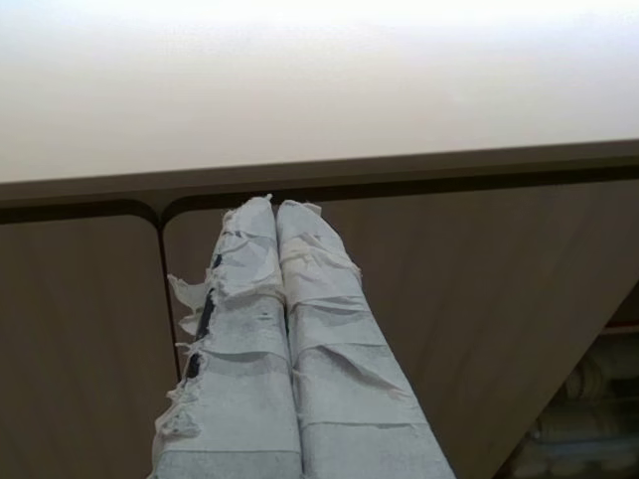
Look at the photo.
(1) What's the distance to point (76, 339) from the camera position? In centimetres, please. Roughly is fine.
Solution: About 54 centimetres from the camera.
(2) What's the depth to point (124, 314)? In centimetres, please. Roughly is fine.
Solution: That's 53 centimetres.
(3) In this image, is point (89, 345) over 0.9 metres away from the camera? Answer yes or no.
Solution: No.
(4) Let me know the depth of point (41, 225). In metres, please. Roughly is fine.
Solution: 0.44 metres or so.
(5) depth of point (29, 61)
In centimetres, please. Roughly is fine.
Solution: I'd estimate 51 centimetres.
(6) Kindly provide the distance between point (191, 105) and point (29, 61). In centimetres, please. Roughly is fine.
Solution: Looks like 15 centimetres.
